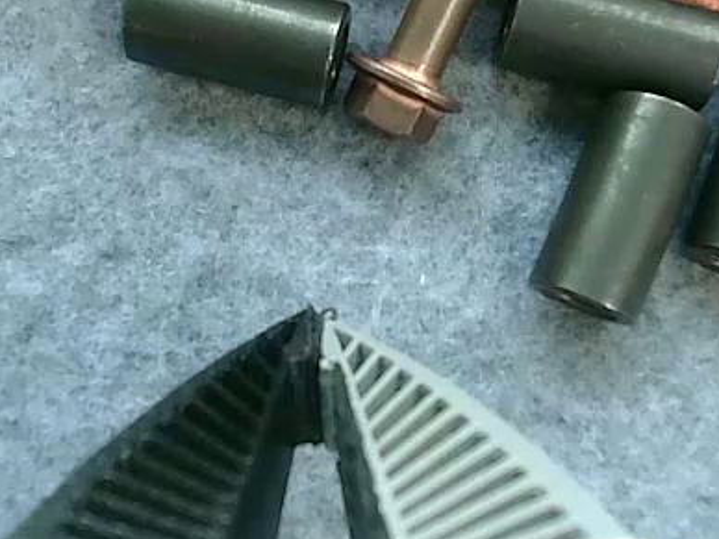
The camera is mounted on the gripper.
the sleeves at pixel (236, 30) depth from viewpoint - 12.6 cm
the point at (666, 386) distance from viewpoint - 13.8 cm
farther from viewpoint the point at (319, 121) vs the point at (436, 480) - The point at (319, 121)
the point at (441, 147) camera range - 14.0 cm
the point at (632, 186) camera range - 12.4 cm
